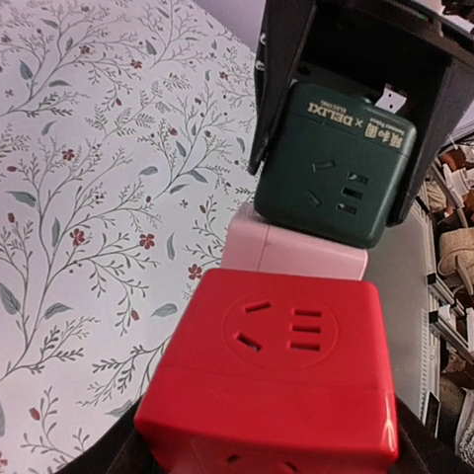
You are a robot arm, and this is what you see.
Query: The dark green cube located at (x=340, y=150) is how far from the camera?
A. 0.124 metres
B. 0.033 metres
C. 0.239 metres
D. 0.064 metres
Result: A. 0.124 metres
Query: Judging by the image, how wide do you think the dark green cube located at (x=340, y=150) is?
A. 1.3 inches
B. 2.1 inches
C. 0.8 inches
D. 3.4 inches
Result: B. 2.1 inches
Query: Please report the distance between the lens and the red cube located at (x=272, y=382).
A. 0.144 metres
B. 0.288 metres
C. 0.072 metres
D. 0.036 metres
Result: C. 0.072 metres
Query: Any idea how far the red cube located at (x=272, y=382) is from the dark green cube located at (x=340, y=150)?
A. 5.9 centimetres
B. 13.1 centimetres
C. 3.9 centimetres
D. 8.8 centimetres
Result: D. 8.8 centimetres
